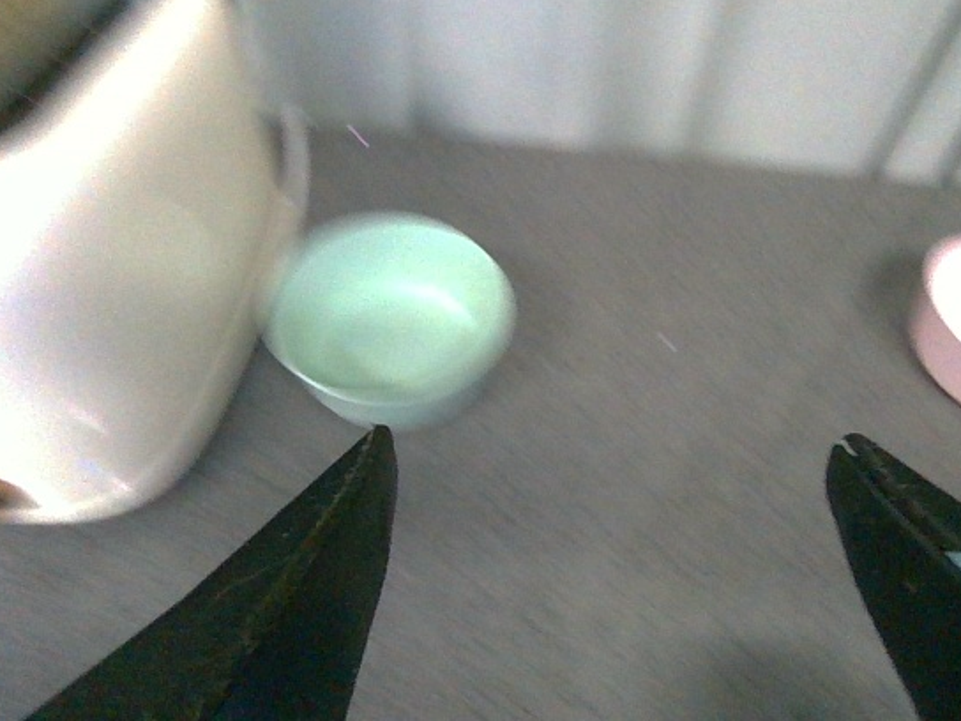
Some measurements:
To slide the toaster toward the centre of the photo, which side of it should you push on, right or left?
=> Left
Splitting the photo into two halves along a vertical line through the gripper, is the toaster missing from the right or left part?
=> Right
